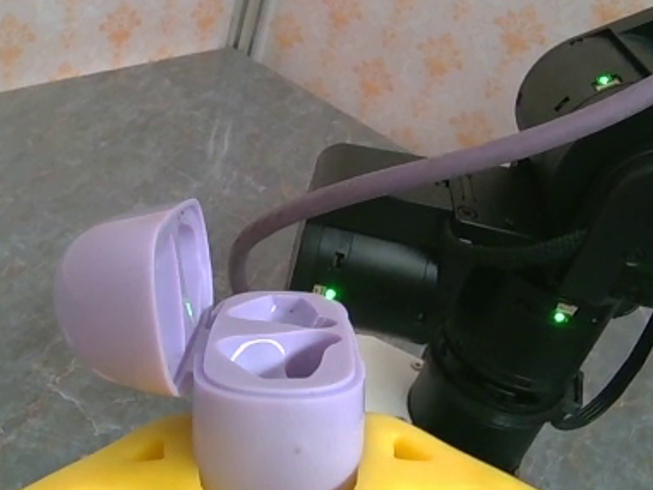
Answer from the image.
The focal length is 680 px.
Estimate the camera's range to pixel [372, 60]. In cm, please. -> 82.2 centimetres
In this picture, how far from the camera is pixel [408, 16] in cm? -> 77.6 centimetres
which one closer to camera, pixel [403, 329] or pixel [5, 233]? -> pixel [403, 329]
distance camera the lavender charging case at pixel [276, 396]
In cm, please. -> 7.1 centimetres
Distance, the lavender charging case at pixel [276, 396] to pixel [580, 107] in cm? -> 18.3 centimetres
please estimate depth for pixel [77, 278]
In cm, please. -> 7.5 centimetres
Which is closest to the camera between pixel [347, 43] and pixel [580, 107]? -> pixel [580, 107]
